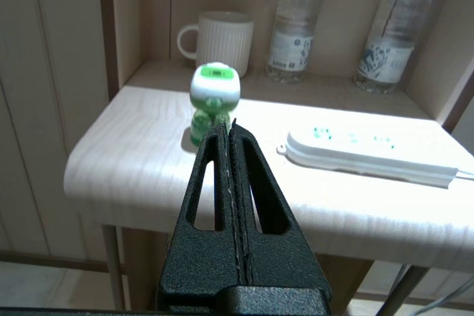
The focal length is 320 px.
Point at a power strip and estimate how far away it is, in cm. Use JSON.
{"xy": [359, 148], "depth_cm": 32.3}
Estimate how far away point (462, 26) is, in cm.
42.4
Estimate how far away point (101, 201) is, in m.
0.325
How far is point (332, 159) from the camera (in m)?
0.325
